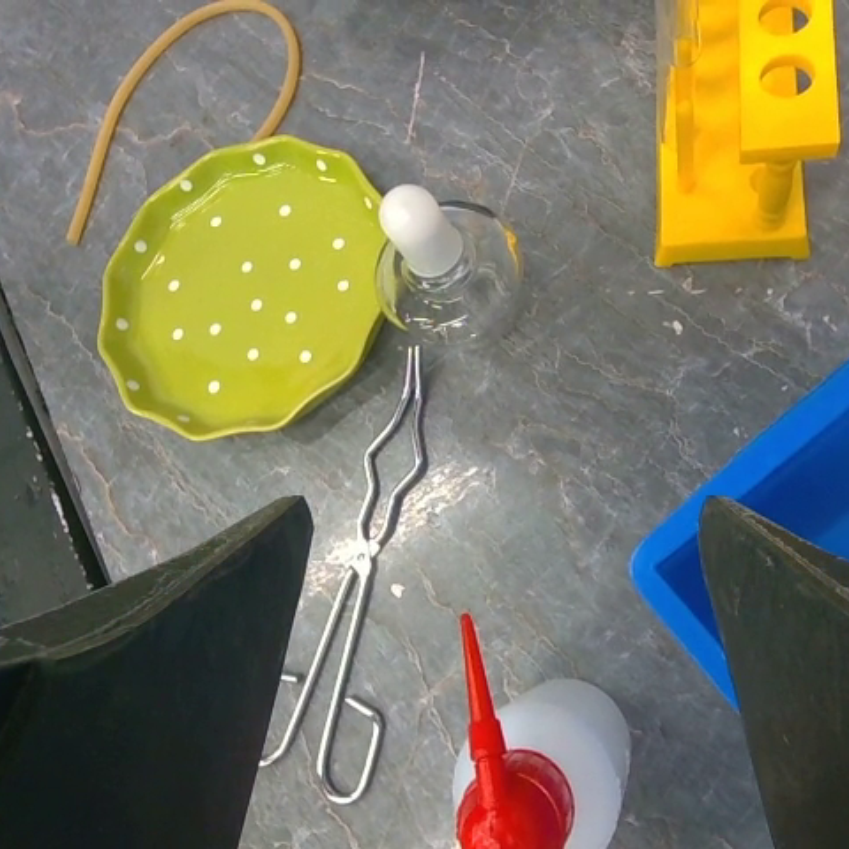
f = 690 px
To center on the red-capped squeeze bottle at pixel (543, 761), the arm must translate right.
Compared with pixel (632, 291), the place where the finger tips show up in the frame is lower.
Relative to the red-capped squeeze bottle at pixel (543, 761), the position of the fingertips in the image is higher.
